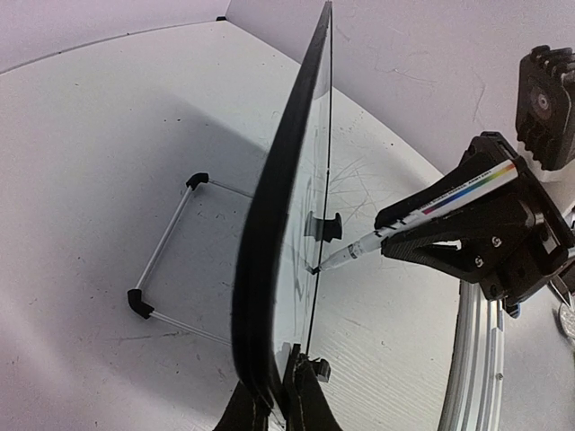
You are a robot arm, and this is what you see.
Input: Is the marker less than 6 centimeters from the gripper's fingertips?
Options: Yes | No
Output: No
